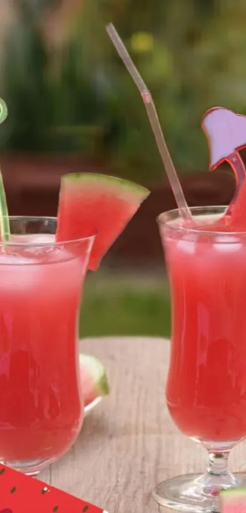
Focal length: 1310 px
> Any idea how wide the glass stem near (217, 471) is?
18 mm
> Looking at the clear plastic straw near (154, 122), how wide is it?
5 mm
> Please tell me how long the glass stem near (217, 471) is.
32 mm
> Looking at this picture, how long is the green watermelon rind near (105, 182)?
56 mm
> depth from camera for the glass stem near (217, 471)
875 mm
